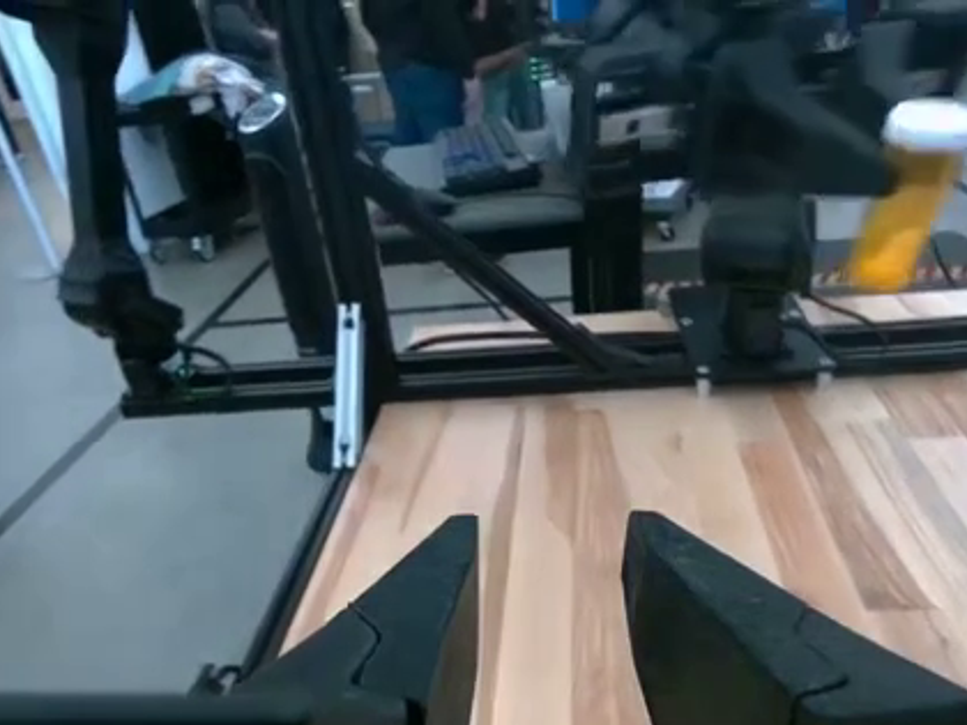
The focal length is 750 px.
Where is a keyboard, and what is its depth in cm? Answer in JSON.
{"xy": [486, 164], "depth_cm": 118.1}
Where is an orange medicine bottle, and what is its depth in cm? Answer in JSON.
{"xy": [931, 125], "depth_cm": 27.1}
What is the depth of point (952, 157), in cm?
27.0
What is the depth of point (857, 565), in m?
0.482
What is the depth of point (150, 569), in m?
1.870
